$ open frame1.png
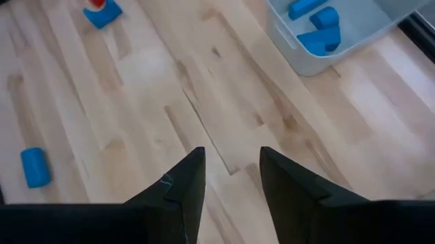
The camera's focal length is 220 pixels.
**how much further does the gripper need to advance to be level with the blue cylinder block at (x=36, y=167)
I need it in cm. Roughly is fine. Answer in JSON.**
{"estimate_cm": 21}

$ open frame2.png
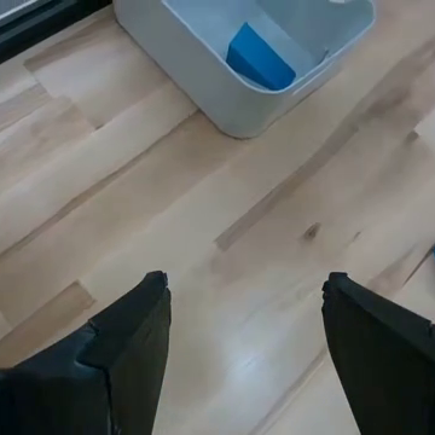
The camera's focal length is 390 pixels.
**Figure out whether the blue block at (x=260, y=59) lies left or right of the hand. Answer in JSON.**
{"estimate": "right"}

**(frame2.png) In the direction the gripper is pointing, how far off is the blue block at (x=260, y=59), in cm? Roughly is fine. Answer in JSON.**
{"estimate_cm": 27}

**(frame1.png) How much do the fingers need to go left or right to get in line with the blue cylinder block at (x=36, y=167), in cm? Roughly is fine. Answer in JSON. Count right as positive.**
{"right_cm": -31}

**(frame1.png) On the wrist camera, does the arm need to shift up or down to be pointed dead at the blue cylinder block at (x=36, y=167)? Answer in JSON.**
{"estimate": "down"}

